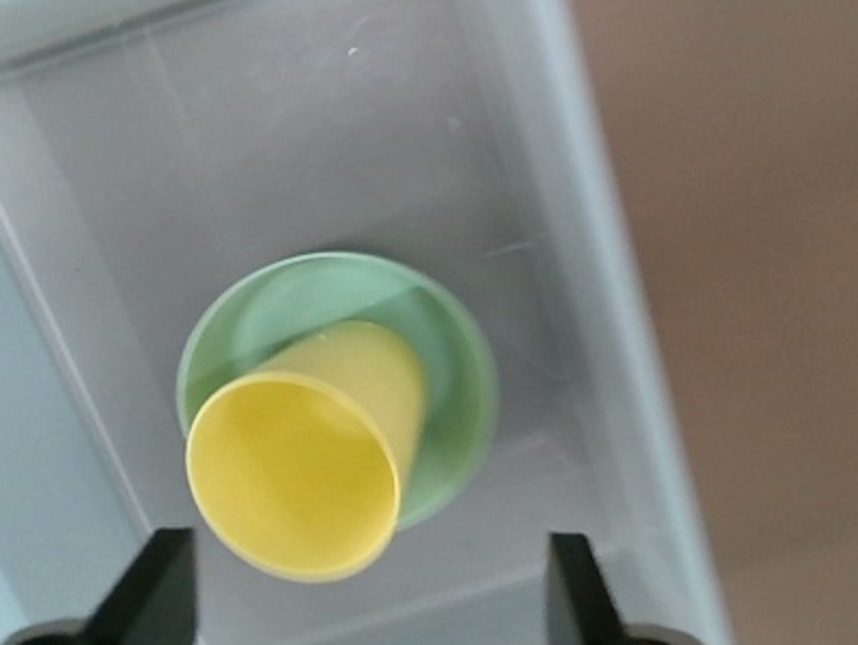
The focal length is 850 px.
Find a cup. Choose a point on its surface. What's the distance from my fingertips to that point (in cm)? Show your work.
Where the fingertips would meet: at (371, 566), depth: about 16.4 cm
Cup: at (299, 449), depth: about 29.6 cm
Forward = object depth - fingertip depth = 29.6 - 16.4 = 13.2 cm
Right of the fingertips: about -3.4 cm
Down from the fingertips: about 0.9 cm
Straight-line distance = sqrt(forward^2 + right^2 + down^2) = sqrt(13.2^2 + (-3.4)^2 + 0.9^2) = 13.7 cm
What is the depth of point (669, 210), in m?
0.360
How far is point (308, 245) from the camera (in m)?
0.358
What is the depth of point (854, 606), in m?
0.419
